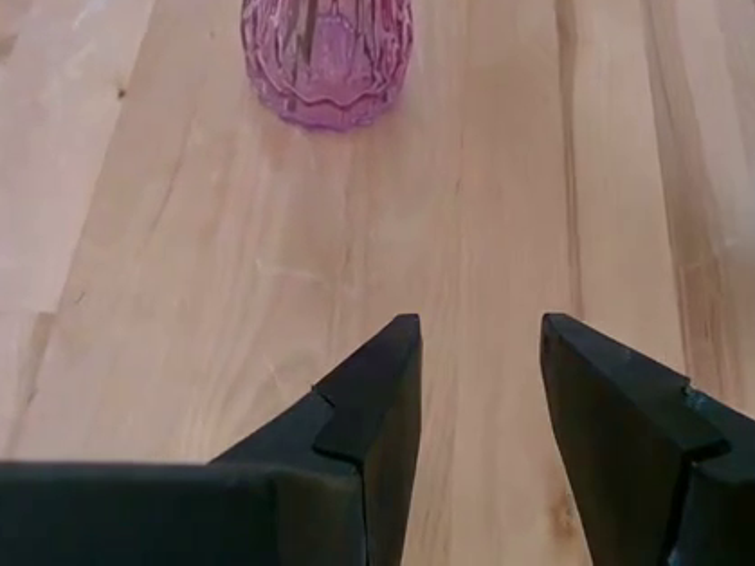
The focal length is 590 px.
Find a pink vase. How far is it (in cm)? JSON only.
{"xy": [327, 17], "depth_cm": 20.4}
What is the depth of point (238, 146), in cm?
24.1
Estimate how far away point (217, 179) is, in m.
0.233
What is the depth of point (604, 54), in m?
0.297
